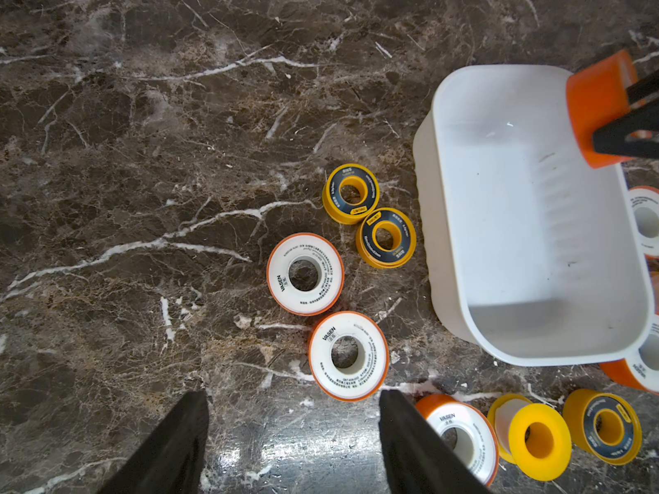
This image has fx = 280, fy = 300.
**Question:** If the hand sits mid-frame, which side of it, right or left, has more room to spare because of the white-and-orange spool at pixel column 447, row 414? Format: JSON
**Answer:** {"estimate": "left"}

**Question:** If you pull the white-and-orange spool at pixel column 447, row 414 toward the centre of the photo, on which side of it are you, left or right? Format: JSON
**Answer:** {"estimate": "left"}

